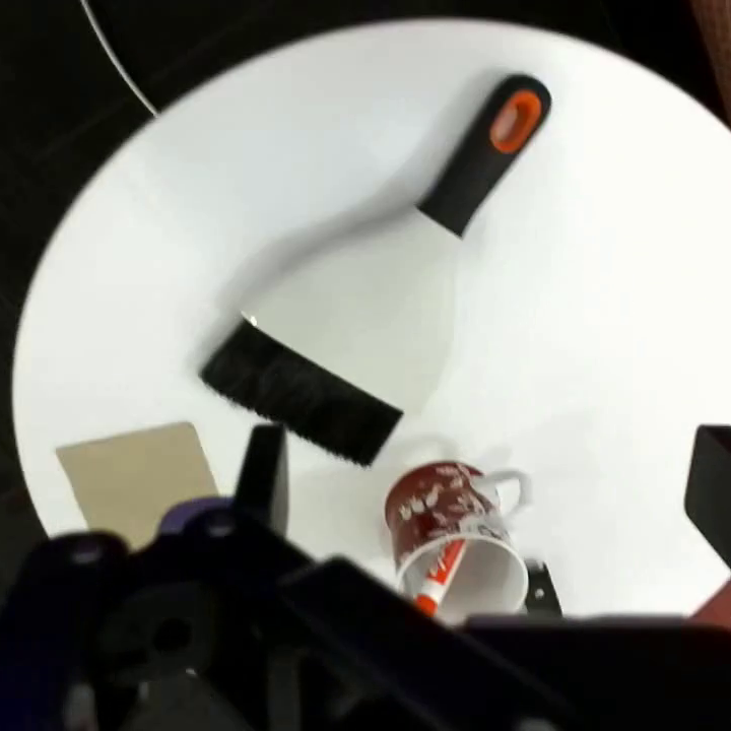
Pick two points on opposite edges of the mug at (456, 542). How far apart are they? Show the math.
Actual size ≈ 8.2 cm
Endpoints: (392, 541), (511, 544)
Apparent size = √((511 - 392)² + (544 - 541)²) = 119 px
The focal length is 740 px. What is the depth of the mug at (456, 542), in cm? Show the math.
Depth = focal length · actual size / apparent size = 740 · 8.2 / 119 = 51.0 cm
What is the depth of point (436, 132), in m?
0.464
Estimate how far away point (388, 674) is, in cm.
7.9
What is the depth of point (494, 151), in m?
0.449
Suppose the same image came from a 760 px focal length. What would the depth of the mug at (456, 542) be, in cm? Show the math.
Depth = focal length · actual size / apparent size = 760 · 8.2 / 119 = 52.4 cm
